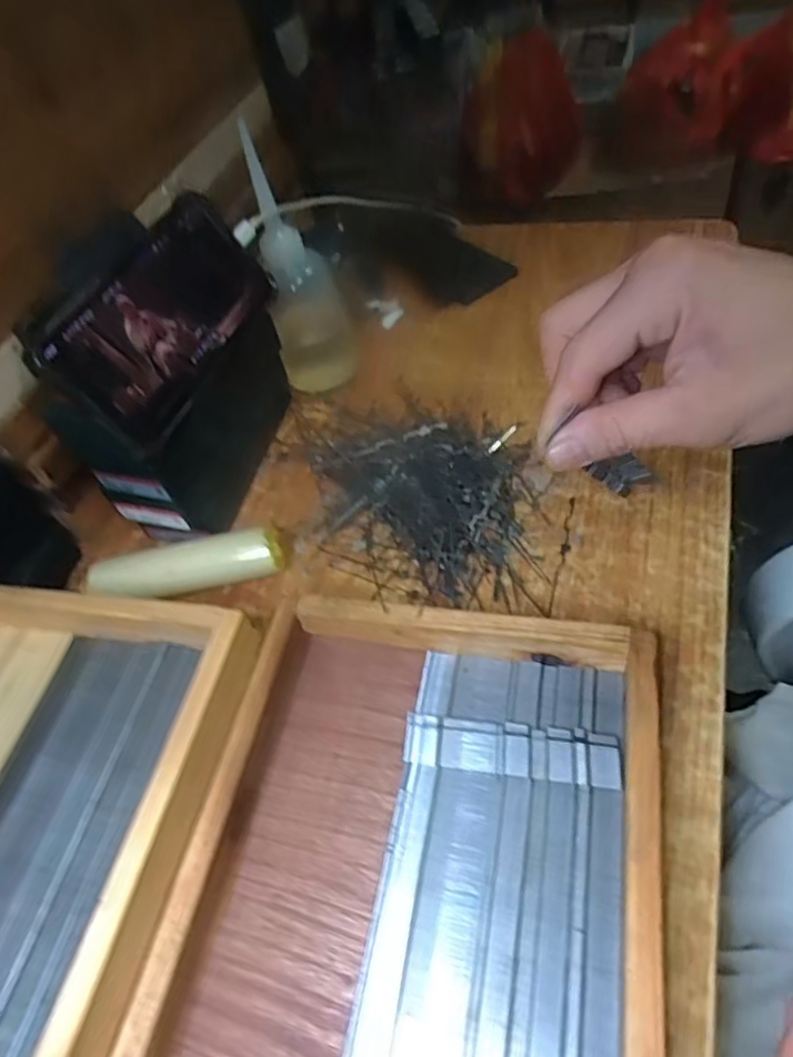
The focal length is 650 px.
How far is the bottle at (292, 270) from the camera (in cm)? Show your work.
Opposite edges: (240, 117), (306, 393)
True size across the view ≈ 20.9 cm
Size in the image = √((306 - 240)² + (393 - 117)²) = 284 px
Depth = focal length · true size / size in the image = 650 · 20.9 / 284 = 47.8 cm
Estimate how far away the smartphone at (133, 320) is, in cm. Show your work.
Opposite edges: (213, 205), (46, 382)
True size across the view ≈ 13.2 cm
Size in the image = √((213 - 46)² + (382 - 205)²) = 243 px
Depth = focal length · true size / size in the image = 650 · 13.2 / 243 = 35.3 cm
